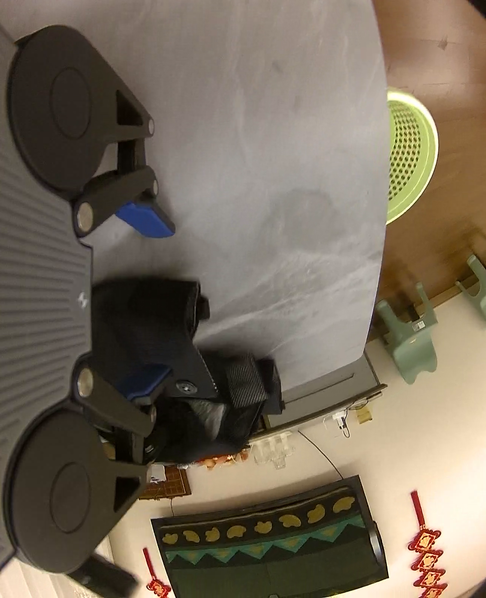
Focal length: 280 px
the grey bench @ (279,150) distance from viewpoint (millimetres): 115
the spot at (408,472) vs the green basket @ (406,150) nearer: green basket @ (406,150)
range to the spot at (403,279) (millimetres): 1290
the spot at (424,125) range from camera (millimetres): 281
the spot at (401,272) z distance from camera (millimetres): 1233
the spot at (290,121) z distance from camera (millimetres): 102
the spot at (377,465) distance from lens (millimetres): 1251
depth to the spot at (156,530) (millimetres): 1351
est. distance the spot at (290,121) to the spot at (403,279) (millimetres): 1490
